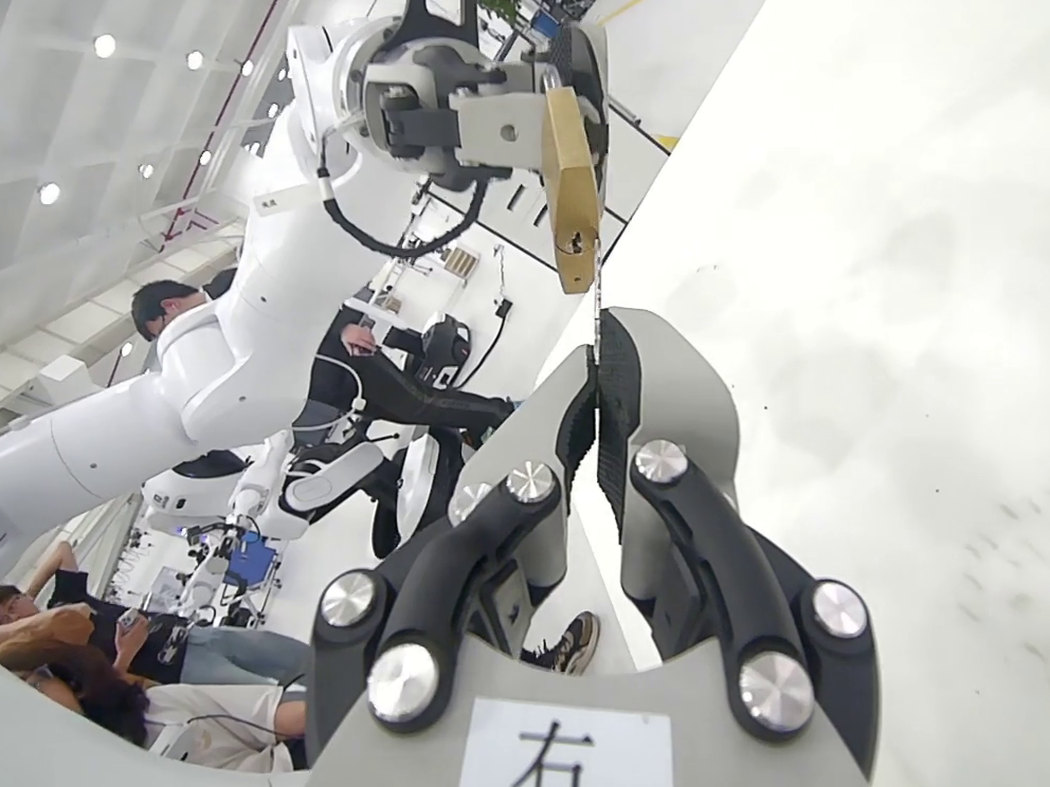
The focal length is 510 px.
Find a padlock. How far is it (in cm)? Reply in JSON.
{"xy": [567, 169], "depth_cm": 12.8}
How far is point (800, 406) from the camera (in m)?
0.308
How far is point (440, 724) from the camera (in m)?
0.055
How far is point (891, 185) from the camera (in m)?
0.319
